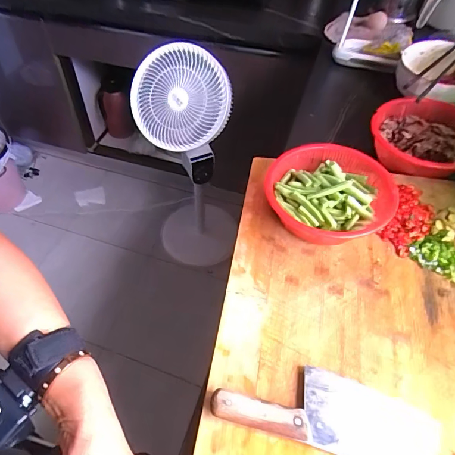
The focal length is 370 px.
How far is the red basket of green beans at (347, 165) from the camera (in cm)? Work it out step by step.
Edge pixels: (264, 192), (399, 192)
Real size: about 19.8 cm
Size in the image = 399 - 264 = 135 px
Depth = focal length * real size / size in the image = 370 * 19.8 / 135 = 54.3 cm
